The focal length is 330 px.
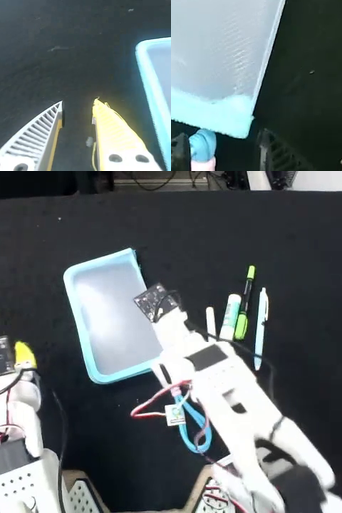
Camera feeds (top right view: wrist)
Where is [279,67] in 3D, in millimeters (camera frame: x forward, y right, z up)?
(176, 12, 10)

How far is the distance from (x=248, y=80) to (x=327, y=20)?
2.04 inches

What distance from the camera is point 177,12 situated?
0.167 meters

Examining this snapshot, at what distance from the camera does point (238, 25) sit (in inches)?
6.74

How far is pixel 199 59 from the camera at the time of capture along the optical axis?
168 millimetres

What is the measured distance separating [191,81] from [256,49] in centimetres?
3.7

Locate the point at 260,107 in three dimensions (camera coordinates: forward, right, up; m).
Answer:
(0.175, 0.002, -0.012)

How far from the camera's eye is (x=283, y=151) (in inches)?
4.75

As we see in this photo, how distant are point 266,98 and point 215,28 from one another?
45mm

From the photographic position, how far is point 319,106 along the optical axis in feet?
0.591

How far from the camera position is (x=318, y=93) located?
0.180 metres

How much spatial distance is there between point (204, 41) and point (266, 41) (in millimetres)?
33

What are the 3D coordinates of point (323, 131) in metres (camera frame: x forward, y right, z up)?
(0.180, 0.036, -0.025)

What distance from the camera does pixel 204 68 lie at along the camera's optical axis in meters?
0.169

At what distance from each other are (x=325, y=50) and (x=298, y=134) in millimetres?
47

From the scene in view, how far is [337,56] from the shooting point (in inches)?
7.13

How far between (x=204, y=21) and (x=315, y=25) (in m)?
0.059

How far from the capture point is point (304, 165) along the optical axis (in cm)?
11.3
